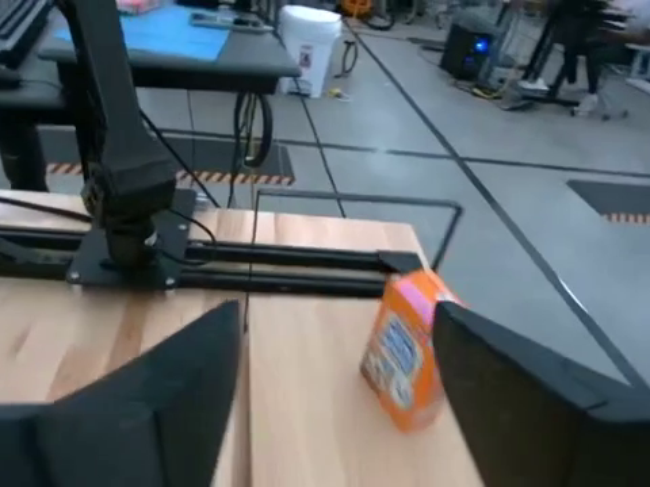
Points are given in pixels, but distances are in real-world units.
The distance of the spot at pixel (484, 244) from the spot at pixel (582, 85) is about 10.8 feet.
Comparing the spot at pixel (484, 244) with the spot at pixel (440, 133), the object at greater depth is the spot at pixel (440, 133).
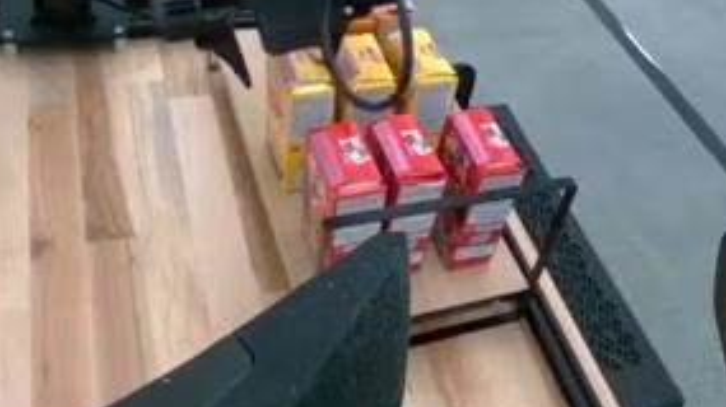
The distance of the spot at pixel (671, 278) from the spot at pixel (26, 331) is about 5.3 feet.
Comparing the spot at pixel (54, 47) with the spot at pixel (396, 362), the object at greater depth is the spot at pixel (54, 47).
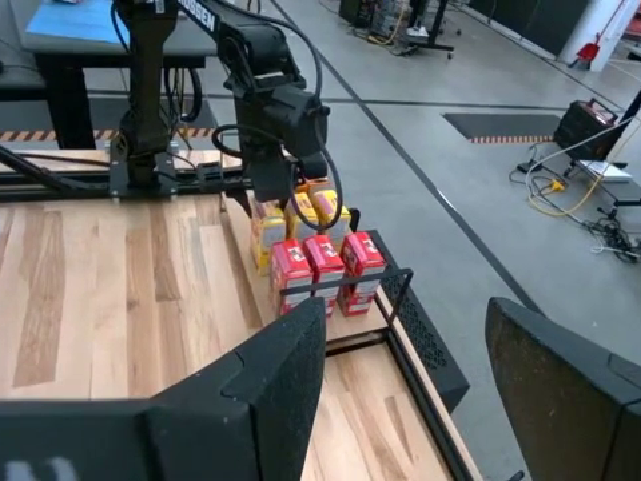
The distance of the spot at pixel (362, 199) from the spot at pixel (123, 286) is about 6.4 feet.
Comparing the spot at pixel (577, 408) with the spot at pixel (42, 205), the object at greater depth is the spot at pixel (42, 205).
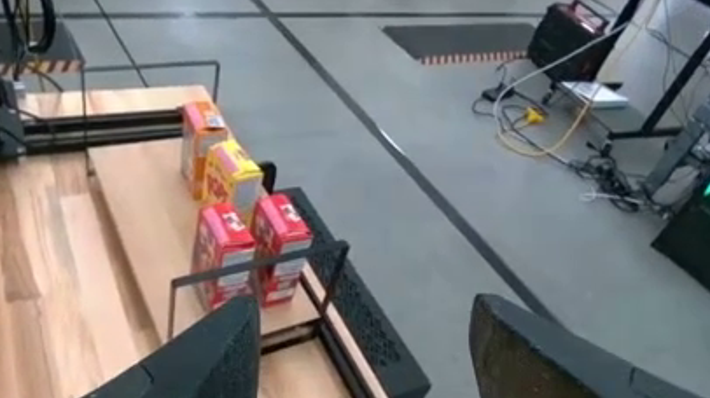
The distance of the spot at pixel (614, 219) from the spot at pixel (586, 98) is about 3.0 feet.
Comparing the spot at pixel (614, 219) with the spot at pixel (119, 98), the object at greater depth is the spot at pixel (614, 219).
